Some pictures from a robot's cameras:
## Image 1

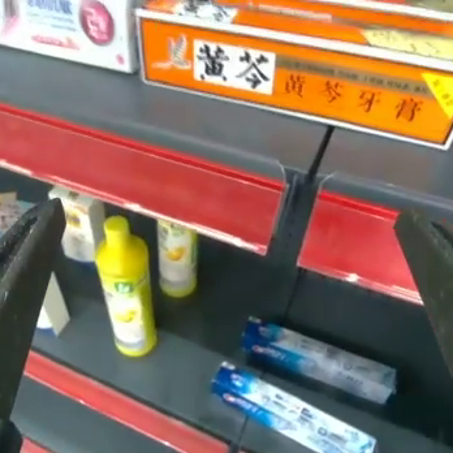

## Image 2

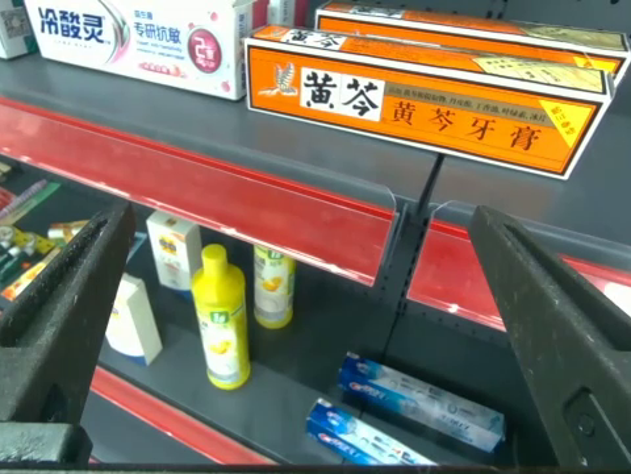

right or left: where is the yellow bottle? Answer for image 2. left
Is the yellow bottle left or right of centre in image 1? left
